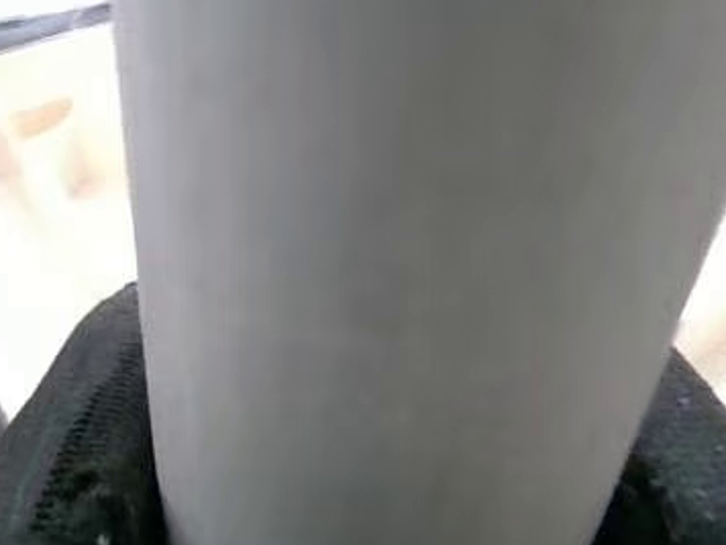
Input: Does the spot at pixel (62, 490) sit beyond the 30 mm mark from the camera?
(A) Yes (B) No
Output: (A)
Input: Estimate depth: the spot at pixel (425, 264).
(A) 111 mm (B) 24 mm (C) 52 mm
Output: (C)
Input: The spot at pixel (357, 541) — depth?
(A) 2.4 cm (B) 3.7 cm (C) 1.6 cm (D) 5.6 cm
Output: (D)
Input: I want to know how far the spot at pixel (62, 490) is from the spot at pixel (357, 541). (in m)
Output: 0.022 m
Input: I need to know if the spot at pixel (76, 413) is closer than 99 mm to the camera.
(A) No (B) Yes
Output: (B)
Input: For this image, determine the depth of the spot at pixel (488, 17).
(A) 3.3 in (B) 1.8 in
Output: (B)
